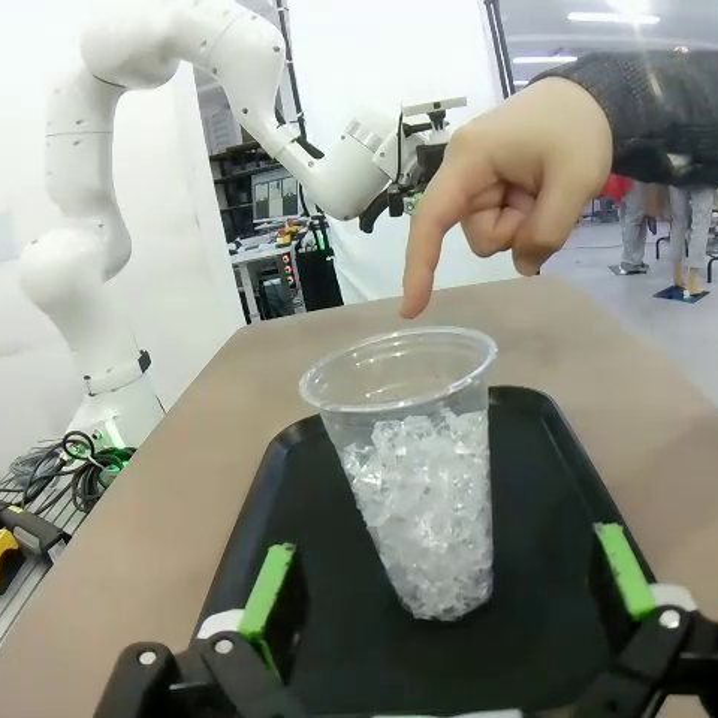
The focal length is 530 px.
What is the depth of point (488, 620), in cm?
27.5
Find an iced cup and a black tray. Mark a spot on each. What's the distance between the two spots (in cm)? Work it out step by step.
Iced cup: pixel (398, 410), depth: about 20.8 cm
Black tray: pixel (528, 651), depth: about 24.9 cm
Offset across the image: about 14.7 cm
Depth offset = 24.9 - 20.8 = 4.1 cm
Distance = sqrt(offset across the image^2 + depth offset^2) = sqrt(14.7^2 + 4.1^2) = 15.3 cm
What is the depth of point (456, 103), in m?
0.56
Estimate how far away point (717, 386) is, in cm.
228.3
